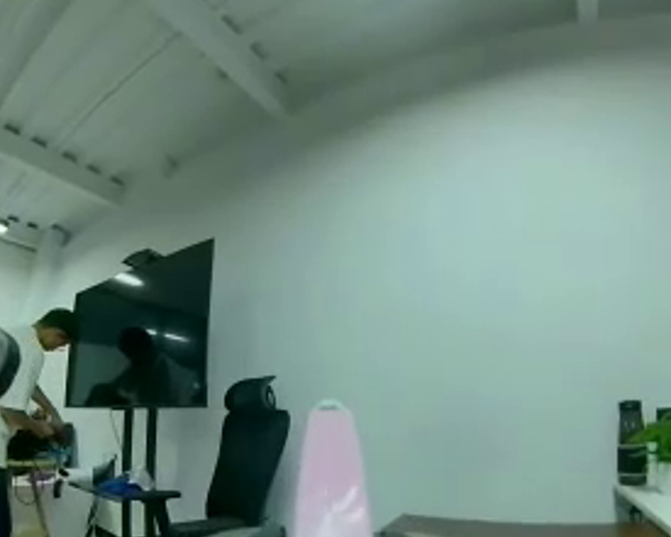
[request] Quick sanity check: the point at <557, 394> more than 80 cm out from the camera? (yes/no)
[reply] Yes
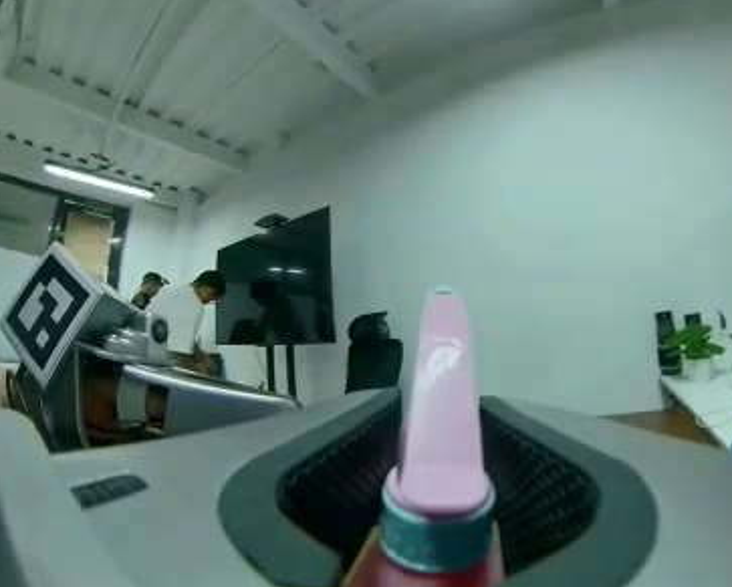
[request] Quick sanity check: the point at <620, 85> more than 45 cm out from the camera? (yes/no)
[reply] Yes
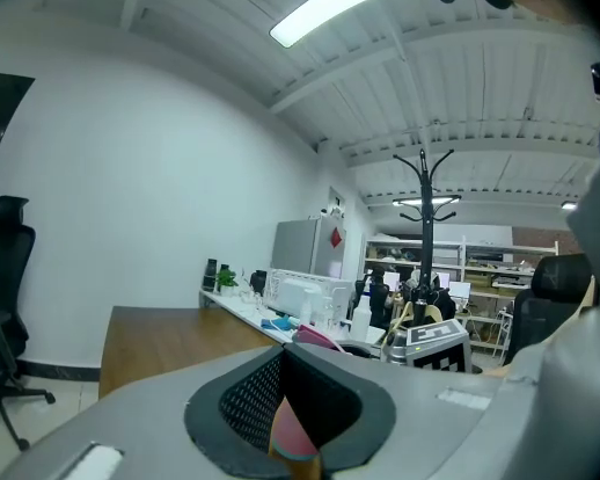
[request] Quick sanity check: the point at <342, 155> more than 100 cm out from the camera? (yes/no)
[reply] Yes
